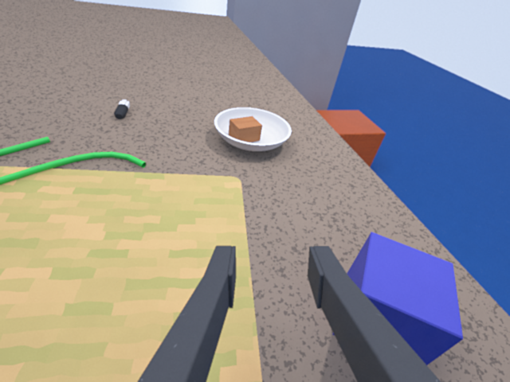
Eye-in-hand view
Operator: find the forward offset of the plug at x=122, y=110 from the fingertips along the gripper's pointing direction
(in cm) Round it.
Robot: 26 centimeters
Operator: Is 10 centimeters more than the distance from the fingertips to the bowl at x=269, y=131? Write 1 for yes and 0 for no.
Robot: 0
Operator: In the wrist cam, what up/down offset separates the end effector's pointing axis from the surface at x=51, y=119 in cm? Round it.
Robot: up by 6 centimeters
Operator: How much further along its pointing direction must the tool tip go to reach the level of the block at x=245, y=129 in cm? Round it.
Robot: 23 centimeters
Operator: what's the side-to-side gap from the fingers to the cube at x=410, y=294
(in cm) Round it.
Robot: right by 8 centimeters
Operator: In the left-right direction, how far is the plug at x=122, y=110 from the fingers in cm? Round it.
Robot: left by 19 centimeters
